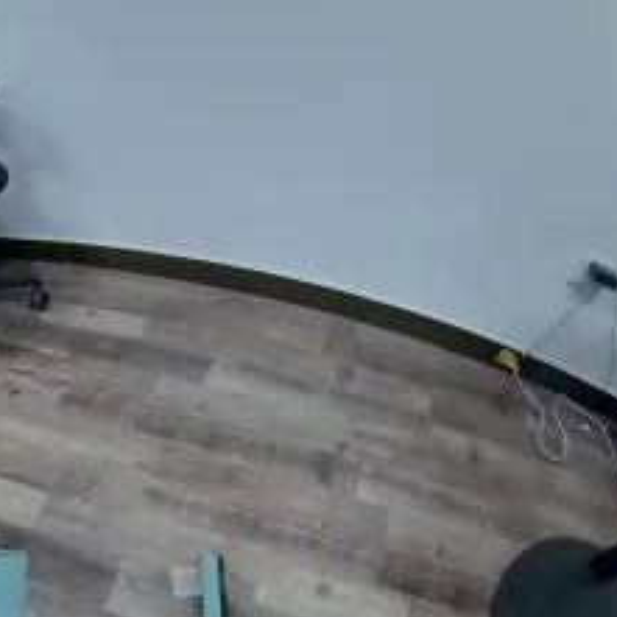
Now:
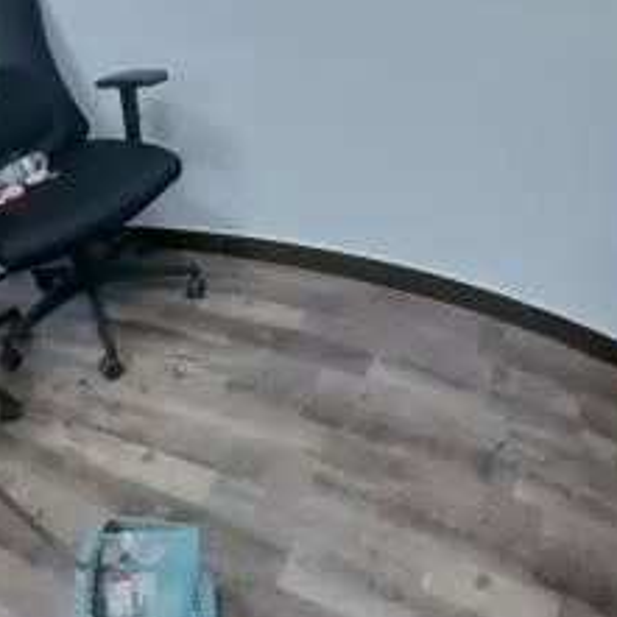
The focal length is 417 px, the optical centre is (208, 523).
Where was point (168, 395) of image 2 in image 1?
[3, 413]
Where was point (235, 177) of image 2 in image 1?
[72, 183]
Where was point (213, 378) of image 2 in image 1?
[49, 393]
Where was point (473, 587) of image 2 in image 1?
[312, 596]
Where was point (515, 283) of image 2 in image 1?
[361, 280]
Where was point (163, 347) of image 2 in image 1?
[2, 363]
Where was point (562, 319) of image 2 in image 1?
[414, 314]
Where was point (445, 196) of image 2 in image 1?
[283, 194]
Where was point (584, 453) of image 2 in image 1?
[436, 448]
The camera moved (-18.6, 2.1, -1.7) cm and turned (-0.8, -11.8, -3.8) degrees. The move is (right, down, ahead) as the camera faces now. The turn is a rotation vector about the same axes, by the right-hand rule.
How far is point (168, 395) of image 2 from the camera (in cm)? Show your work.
In image 1: (3, 413)
Lens distortion: too large to triangulate
Depth by eye ≈ 109.0 cm
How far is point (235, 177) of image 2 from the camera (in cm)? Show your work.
In image 1: (72, 183)
Lens distortion: too large to triangulate
Depth by eye ≈ 103.2 cm
